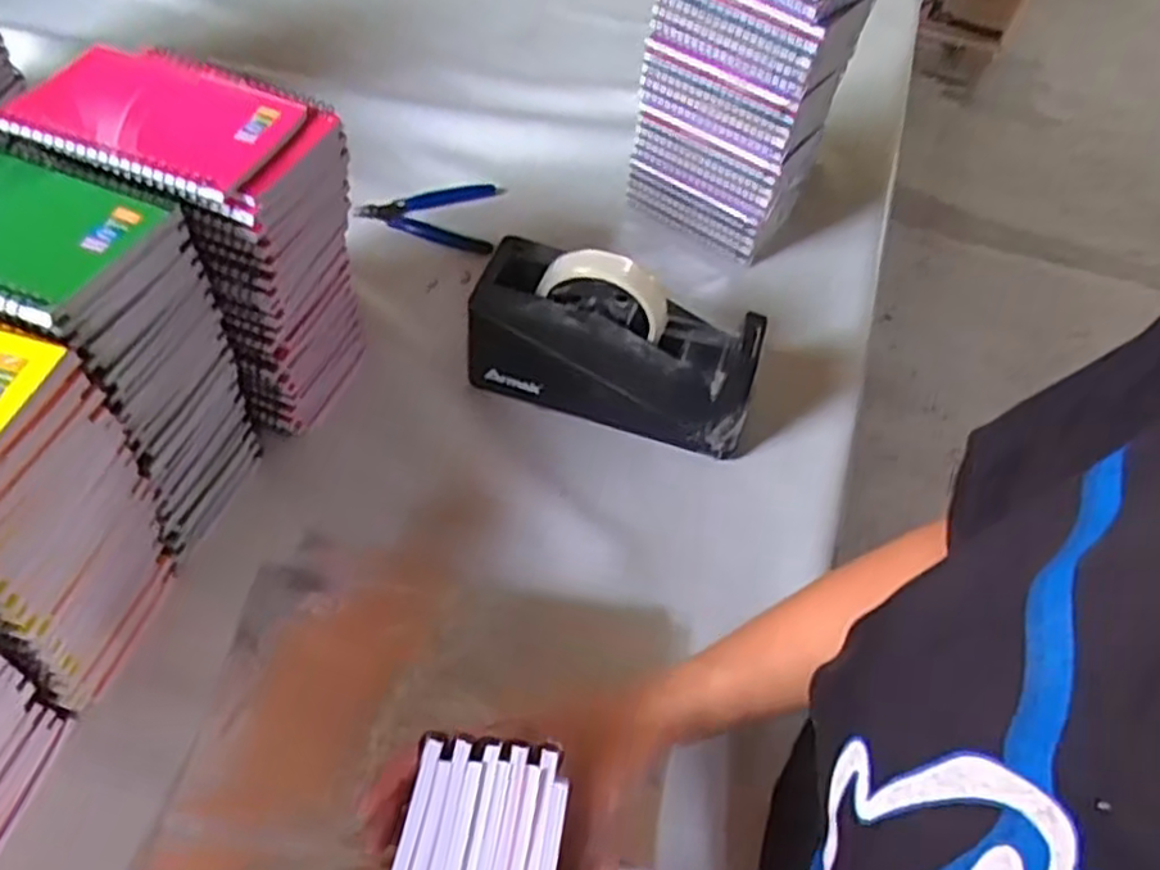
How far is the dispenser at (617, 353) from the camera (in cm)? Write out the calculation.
Edge pixels: (469, 298), (753, 383)
Real span parallel to the image plane ≈ 21.0 cm
Span in the image = √((753 − 469)² + (383 − 298)²) = 296 px
Focal length ≈ 840 px
Distance from the camera = focal length × real span ÷ span in the image = 840 × 21.0 ÷ 296 = 59.6 cm
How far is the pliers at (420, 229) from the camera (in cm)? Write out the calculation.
Edge pixels: (356, 216), (488, 241)
Real span parallel to the image plane ≈ 11.8 cm
Span in the image = √((488 − 356)² + (241 − 216)²) = 134 px
Distance from the camera = focal length × real span ÷ span in the image = 840 × 11.8 ÷ 134 = 74.0 cm
